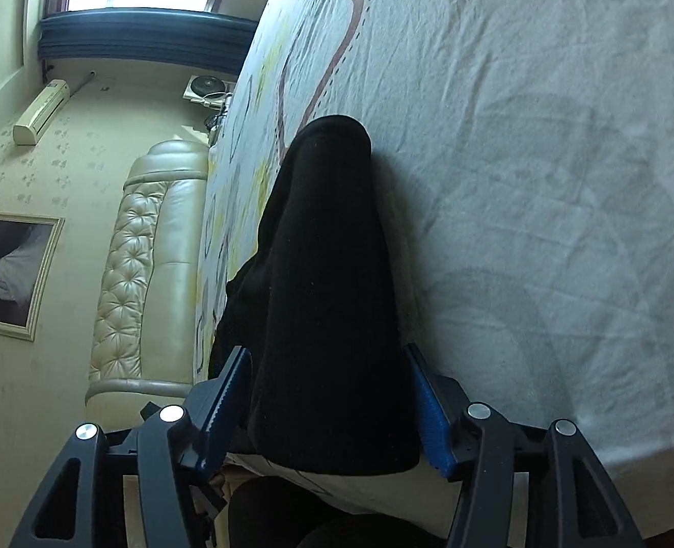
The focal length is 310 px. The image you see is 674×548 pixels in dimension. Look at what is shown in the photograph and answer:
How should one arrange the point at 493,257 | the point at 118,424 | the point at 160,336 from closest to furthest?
the point at 493,257
the point at 118,424
the point at 160,336

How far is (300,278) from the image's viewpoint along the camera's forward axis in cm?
11.9

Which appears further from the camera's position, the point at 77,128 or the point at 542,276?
the point at 77,128

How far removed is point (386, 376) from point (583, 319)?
69 mm

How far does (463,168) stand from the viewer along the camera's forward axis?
0.363 feet

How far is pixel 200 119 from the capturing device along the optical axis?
7.544 feet

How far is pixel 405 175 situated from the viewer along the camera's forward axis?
0.14 metres

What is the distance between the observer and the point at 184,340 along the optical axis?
125.2 cm

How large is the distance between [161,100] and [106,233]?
1492mm

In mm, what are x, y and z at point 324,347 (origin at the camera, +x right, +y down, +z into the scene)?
(-4, 26, 109)

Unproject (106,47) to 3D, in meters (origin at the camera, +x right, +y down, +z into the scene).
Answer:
(-2.141, -2.131, 1.732)

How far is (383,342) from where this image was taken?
4.44 inches

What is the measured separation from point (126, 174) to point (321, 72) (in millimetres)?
2207

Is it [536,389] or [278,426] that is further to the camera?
[278,426]

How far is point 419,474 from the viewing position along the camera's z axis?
0.11 metres

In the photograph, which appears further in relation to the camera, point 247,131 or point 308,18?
point 247,131

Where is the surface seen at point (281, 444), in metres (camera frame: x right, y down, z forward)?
(-0.019, 0.062, 0.100)

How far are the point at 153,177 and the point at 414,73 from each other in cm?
192.5

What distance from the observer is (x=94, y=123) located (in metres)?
1.86

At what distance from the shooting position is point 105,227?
157.6 centimetres

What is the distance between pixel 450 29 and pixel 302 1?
0.45 m

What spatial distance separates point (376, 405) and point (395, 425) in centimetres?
1.1

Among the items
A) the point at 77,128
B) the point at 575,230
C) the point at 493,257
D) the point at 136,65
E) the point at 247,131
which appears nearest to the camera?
the point at 575,230
